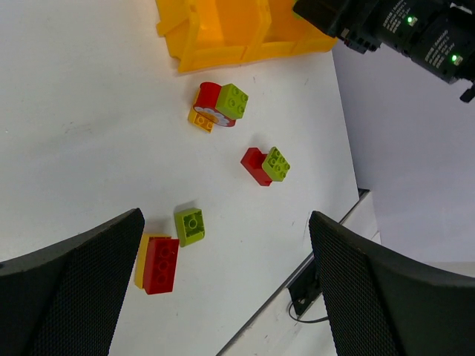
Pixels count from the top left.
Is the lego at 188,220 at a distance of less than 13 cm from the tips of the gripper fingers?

Nope.

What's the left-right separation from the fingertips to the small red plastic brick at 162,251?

Left by 8.2 cm.

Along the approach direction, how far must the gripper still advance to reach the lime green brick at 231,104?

21.5 cm.

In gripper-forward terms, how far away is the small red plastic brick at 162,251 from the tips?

6.9 cm.

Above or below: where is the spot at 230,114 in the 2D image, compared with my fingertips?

Above.

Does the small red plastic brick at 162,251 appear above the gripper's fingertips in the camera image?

Nope.

